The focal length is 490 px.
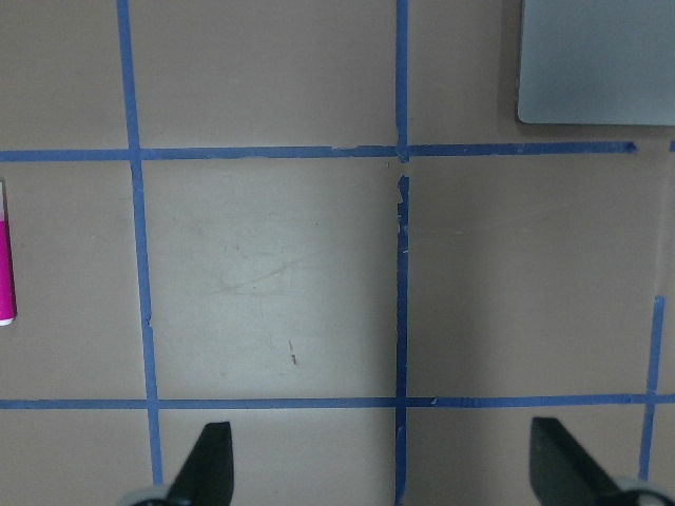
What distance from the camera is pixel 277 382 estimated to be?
0.47 meters

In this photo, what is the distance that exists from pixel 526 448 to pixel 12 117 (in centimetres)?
57.2

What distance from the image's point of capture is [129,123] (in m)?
0.43

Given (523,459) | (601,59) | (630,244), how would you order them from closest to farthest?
1. (601,59)
2. (630,244)
3. (523,459)

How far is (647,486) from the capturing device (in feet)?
1.58

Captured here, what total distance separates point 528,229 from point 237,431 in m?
0.34

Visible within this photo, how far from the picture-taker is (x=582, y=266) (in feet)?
1.48

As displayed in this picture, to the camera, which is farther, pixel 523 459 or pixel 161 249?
pixel 523 459

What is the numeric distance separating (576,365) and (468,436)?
124mm

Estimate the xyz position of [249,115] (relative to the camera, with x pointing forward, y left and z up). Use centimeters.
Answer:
(43.2, 8.0, 12.3)

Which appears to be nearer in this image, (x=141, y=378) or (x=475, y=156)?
(x=475, y=156)

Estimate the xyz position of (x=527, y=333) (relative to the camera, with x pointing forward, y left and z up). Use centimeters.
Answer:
(46.2, -17.7, -7.4)

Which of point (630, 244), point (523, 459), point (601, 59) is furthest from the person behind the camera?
point (523, 459)

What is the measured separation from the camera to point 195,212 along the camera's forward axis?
447 millimetres

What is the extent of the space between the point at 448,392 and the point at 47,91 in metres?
0.46

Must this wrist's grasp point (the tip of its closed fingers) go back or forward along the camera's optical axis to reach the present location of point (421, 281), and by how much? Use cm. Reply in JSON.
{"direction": "forward", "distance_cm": 29.5}

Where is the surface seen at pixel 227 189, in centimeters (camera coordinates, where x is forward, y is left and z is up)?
(44.3, 10.2, 6.0)

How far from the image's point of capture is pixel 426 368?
46.9cm

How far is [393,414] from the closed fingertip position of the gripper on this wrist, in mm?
334

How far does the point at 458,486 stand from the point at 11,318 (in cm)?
46.1

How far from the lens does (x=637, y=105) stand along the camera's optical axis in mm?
420

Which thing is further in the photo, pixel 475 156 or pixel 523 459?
pixel 523 459

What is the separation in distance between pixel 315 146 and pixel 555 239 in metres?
0.23

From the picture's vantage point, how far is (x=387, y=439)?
48.1cm

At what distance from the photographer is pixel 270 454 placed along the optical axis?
48.5 centimetres

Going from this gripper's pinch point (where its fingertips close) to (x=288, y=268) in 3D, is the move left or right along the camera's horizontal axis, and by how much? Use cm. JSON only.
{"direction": "left", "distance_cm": 6.1}

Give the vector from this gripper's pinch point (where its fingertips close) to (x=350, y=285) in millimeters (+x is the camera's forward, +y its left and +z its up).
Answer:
(296, 3, 29)
